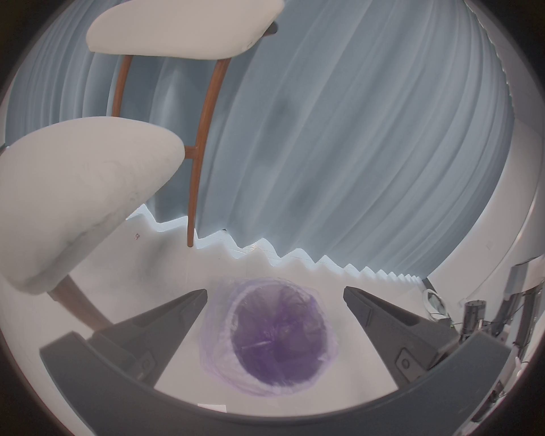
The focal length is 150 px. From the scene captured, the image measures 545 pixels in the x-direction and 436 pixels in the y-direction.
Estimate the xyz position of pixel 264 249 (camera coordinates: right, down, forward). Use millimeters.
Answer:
(-36, 157, 744)

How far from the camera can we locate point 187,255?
1.725 ft

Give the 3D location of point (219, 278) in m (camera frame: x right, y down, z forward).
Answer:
(-0.197, 0.226, 0.517)

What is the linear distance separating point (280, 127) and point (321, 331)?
1.920 feet

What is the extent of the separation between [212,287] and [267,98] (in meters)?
0.646

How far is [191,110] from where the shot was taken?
0.334m

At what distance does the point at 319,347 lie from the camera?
0.273 metres

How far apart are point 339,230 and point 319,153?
395 mm

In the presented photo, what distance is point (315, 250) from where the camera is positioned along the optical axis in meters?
0.793

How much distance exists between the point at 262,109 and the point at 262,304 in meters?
0.562

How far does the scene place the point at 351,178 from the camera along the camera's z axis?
1.722 feet

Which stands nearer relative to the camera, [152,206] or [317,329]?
[317,329]

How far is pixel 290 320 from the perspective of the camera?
1.237ft

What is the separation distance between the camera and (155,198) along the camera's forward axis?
475 millimetres

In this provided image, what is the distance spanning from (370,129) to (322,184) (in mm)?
268

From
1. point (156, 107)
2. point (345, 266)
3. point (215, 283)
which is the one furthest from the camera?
point (345, 266)

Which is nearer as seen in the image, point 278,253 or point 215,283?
point 215,283

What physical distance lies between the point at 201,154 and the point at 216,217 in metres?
0.285

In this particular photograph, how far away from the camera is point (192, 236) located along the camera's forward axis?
1.735 feet

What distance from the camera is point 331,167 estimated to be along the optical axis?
519mm

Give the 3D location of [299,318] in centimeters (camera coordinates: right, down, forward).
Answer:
(7.9, 28.0, 36.2)

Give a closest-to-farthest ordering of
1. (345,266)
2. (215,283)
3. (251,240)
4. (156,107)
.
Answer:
(156,107) < (215,283) < (251,240) < (345,266)

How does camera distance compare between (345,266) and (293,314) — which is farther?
(345,266)
